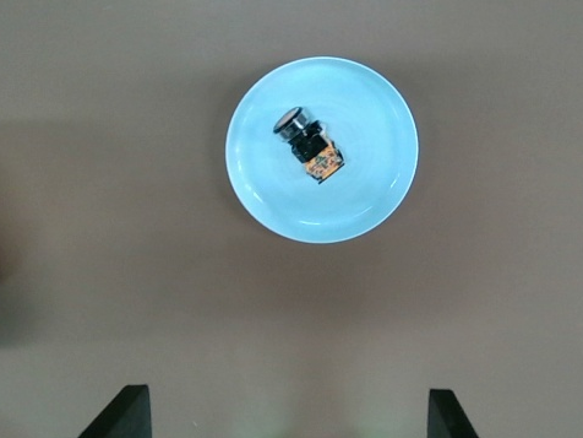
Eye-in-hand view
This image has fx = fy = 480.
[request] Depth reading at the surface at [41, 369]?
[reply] 58.5 centimetres.
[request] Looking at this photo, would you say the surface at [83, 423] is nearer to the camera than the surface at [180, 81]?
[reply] Nope.
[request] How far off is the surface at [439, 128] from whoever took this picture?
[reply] 46.3 centimetres.
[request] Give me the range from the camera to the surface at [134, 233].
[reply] 51.0 centimetres.
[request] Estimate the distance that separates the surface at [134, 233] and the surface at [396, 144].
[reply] 28.7 centimetres.
